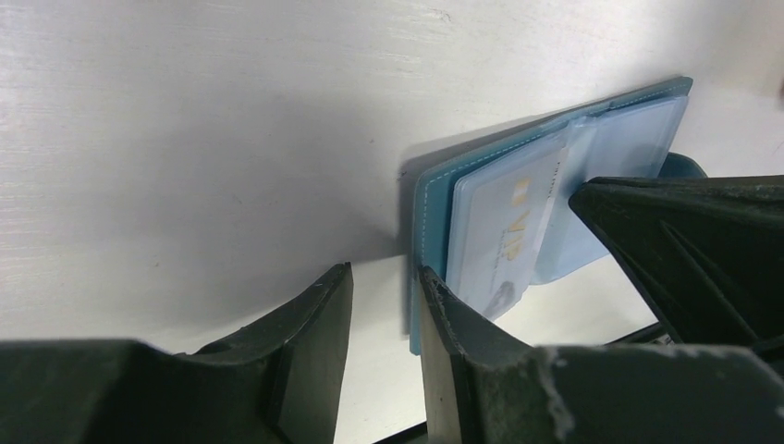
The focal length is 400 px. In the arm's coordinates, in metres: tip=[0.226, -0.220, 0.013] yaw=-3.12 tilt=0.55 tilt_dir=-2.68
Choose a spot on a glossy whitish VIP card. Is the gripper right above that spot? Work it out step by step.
Glossy whitish VIP card: at (502, 203)
Where the gripper would land: (375, 258)
Offset right in the image ≈ 0.050 m
Offset up in the image ≈ 0.017 m
Image right, in the arm's axes = (cos(yaw), sin(yaw)) = (cos(-3.12), sin(-3.12)) = (-1.000, -0.022)
Image up, in the arm's axes = (-sin(yaw), cos(yaw)) = (0.022, -1.000)
Move = offset right × image right + offset up × image up = 0.050 × (-1.000, -0.022) + 0.017 × (0.022, -1.000) = (-0.050, -0.018) m
Goal = tip + move = (0.226, -0.220) + (-0.050, -0.018) = (0.176, -0.238) m
Length of the move = √((-0.050)² + (-0.018)²) = 0.053 m
Lined up (within 0.02 m)? 0.053 ≥ 0.02, so no
